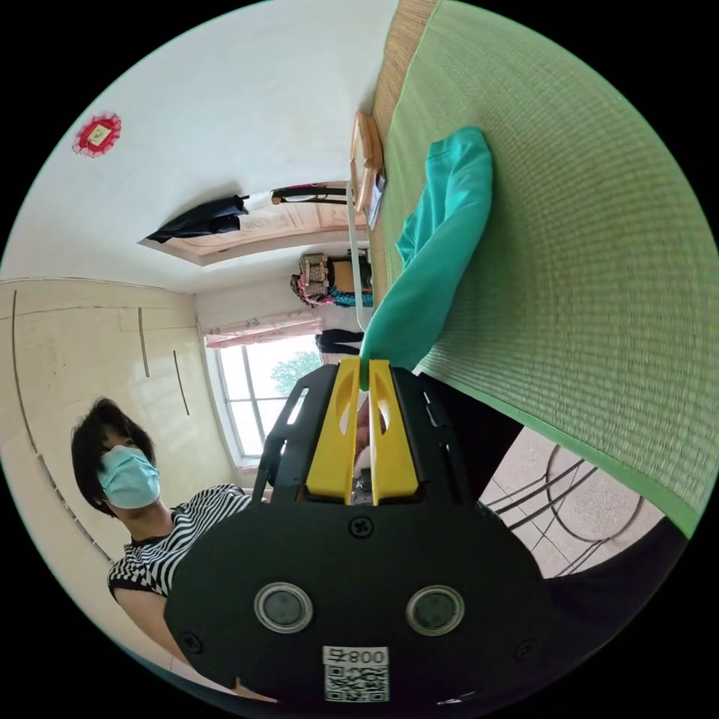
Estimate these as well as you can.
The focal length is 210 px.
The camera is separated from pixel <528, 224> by 0.15 m.
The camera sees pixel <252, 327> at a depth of 3.18 m.
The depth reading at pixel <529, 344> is 0.19 m.
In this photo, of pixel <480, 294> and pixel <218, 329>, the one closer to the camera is pixel <480, 294>.
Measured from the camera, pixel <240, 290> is 3.07 m away.
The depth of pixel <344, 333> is 3.38 m.
